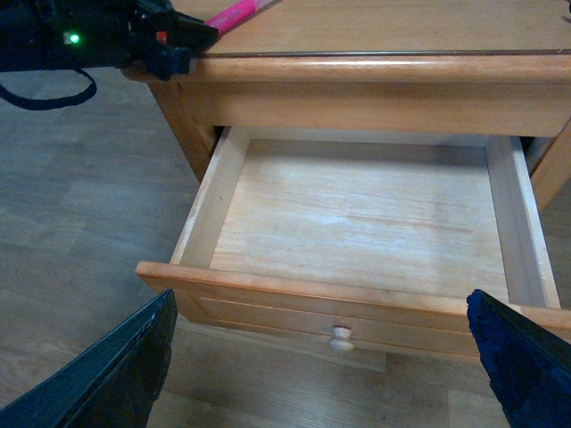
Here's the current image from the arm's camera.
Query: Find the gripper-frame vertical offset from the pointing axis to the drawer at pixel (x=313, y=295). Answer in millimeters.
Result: Down 127 mm
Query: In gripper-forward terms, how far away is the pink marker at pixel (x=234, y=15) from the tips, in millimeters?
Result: Approx. 331 mm
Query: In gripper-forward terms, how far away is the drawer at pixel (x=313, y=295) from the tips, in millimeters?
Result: Approx. 140 mm
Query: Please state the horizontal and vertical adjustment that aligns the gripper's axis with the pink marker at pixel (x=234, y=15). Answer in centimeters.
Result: Left 6.1 cm, up 6.9 cm
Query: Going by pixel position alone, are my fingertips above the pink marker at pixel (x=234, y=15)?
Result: No
